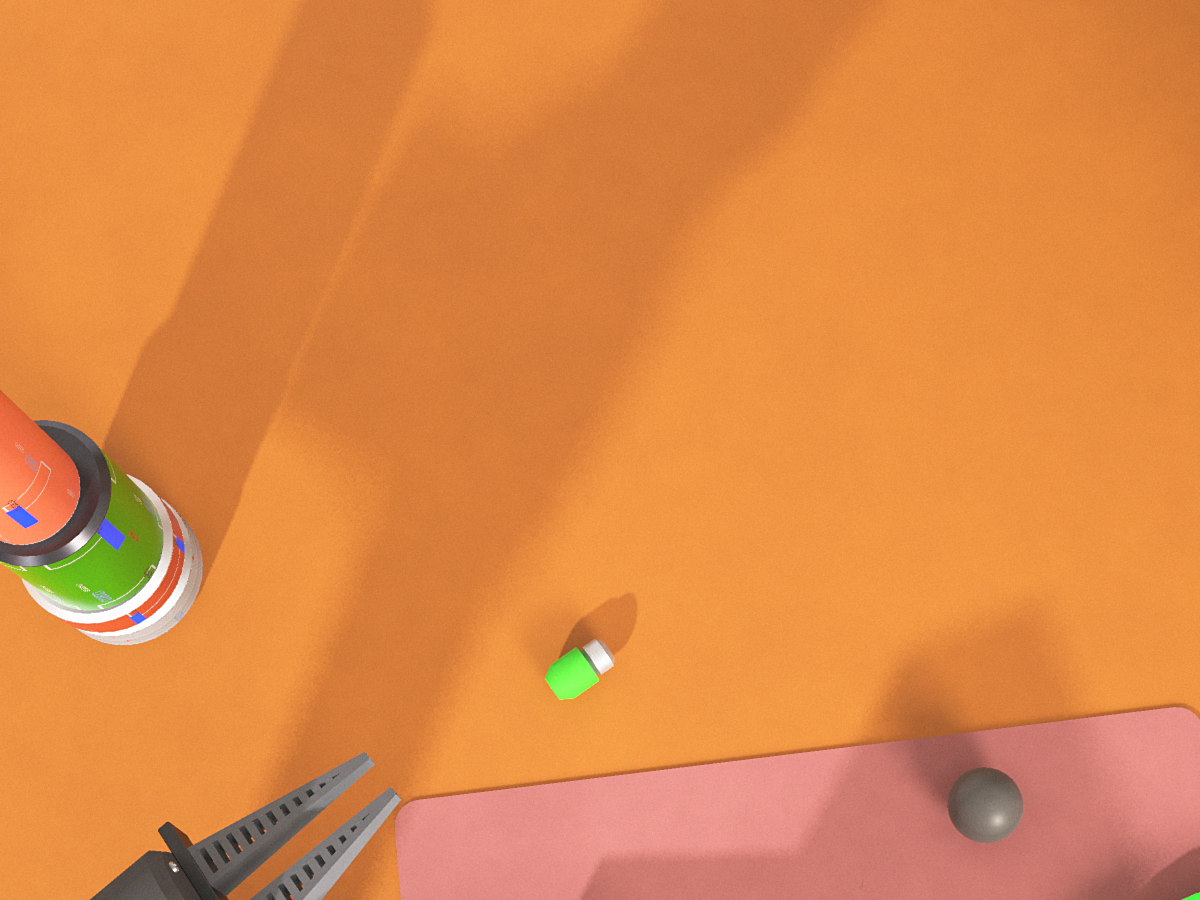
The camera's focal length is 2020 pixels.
The vector from the ball near [985, 805] to the plug near [579, 669] has a length of two hundred twenty-seven millimetres.
From the viewpoint, the surface at [498, 240] is farther than the can near [95, 534] by approximately two hundred twenty-three millimetres.
Relative to the camera, the ball near [985, 805] sits at a depth of one thousand fifty-four millimetres.
Between the surface at [385, 238] and the surface at [112, 574], the one more in the foreground is the surface at [112, 574].
In this image, the depth of the plug near [579, 669] is roughly one thousand one hundred three millimetres.
The estimated depth of the surface at [518, 699] from the camera is one thousand one hundred twenty-two millimetres.
The range from the camera to the surface at [1, 566] is one thousand one hundred fifty-seven millimetres.
